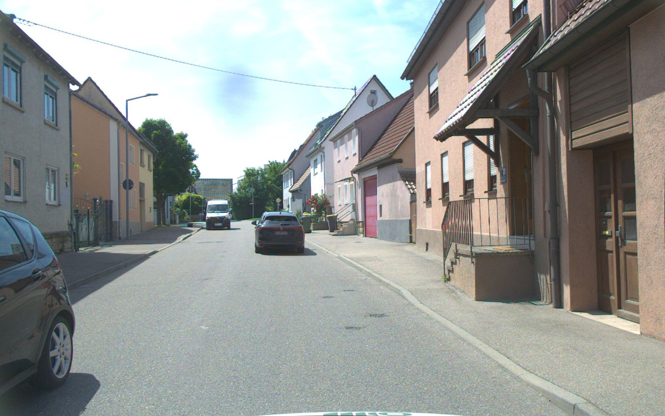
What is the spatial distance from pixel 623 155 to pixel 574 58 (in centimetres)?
147

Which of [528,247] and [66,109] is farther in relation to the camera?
[66,109]

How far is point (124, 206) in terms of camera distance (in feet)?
105

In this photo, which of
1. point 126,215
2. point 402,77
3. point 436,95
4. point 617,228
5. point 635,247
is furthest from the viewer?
point 126,215

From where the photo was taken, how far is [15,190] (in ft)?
54.6

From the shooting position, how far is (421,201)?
19494 mm

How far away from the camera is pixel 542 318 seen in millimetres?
7246

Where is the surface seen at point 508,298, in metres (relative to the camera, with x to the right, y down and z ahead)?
(2.73, 1.43, 8.92)

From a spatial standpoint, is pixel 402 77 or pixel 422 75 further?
pixel 402 77

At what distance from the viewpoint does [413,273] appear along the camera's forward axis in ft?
39.8

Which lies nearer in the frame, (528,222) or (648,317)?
(648,317)

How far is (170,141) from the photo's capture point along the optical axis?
172 ft

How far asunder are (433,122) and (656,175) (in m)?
11.3

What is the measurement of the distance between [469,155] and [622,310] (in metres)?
6.47

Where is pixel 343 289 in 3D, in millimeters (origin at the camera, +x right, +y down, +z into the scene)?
(94, 1530, 10604)

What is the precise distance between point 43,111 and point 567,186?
57.5ft

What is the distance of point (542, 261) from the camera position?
880 cm

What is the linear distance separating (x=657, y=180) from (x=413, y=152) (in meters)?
18.4

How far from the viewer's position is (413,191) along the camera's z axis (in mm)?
22663

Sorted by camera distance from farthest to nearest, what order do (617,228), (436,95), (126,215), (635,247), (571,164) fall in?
(126,215), (436,95), (571,164), (617,228), (635,247)

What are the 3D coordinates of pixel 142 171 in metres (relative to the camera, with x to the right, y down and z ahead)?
(-13.64, -2.23, 38.93)

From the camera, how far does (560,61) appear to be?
7773 mm

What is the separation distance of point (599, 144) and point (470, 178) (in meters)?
5.40
